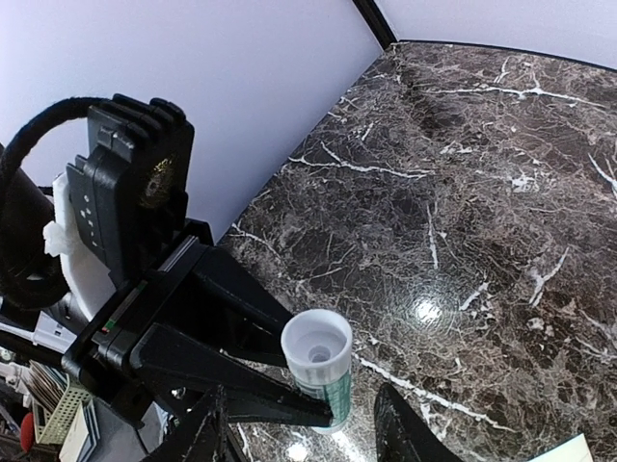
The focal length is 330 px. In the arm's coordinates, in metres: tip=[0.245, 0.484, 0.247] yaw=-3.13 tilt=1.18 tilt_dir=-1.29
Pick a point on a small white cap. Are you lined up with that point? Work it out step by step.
Small white cap: pixel (315, 339)
Where the gripper would land if lowered vertically: (349, 408)
Gap right in the image ≈ -0.001 m
Gap up in the image ≈ 0.024 m
Image right, in the arm's axes = (cos(yaw), sin(yaw)) = (cos(-3.13), sin(-3.13)) = (-1.000, -0.012)
Image up, in the arm's axes = (-sin(yaw), cos(yaw)) = (0.012, -1.000)
Move = gap right × image right + gap up × image up = -0.001 × (-1.000, -0.012) + 0.024 × (0.012, -1.000) = (0.001, -0.024) m
New position = tip + move = (0.245, 0.484) + (0.001, -0.024) = (0.246, 0.460) m
Length of the move = √(0.001² + (-0.024)²) = 0.024 m
Lined up (within 0.02 m)? 0.024 ≥ 0.02, so no
